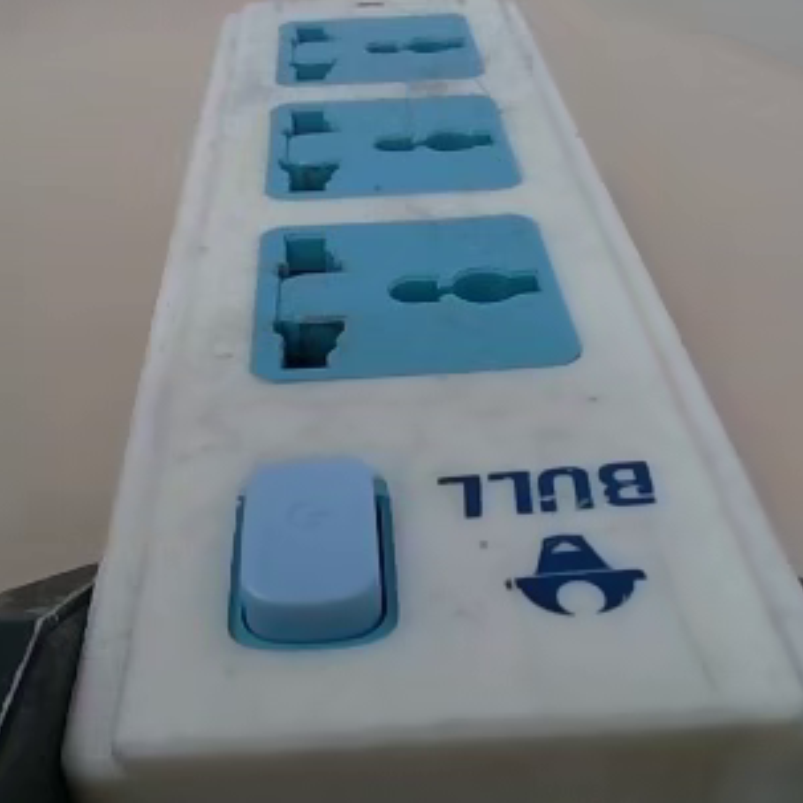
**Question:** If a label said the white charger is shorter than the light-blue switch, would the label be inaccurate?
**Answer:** yes

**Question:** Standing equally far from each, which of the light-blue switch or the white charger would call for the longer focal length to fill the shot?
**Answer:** the light-blue switch

